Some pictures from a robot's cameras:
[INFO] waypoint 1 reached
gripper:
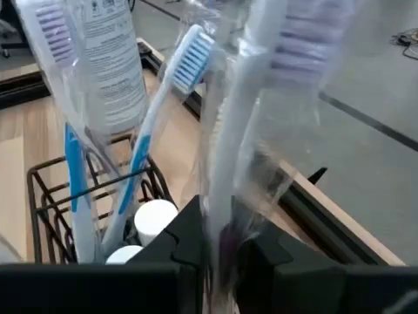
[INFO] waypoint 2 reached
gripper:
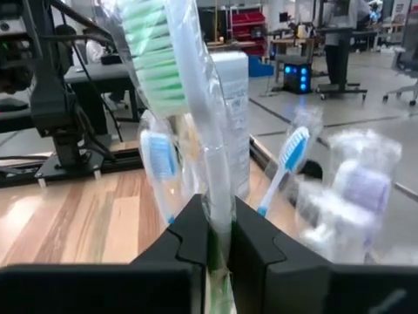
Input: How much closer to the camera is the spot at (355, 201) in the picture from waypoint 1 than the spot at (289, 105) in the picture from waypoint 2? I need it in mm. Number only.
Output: 2734
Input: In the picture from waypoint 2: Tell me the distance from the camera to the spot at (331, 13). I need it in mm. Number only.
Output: 3775
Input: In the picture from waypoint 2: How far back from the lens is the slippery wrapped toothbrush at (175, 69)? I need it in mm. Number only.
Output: 71
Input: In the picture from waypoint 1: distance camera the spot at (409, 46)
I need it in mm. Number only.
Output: 2499
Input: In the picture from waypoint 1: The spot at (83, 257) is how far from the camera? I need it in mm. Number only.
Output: 169
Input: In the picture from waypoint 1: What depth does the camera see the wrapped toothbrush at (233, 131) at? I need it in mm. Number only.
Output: 68
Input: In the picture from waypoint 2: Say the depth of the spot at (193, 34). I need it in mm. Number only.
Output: 69
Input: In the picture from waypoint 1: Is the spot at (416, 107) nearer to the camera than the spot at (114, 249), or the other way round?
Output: spot at (114, 249)
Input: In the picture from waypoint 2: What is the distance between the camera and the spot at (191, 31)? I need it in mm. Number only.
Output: 68
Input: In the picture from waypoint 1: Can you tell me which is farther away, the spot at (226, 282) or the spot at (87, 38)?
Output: spot at (87, 38)
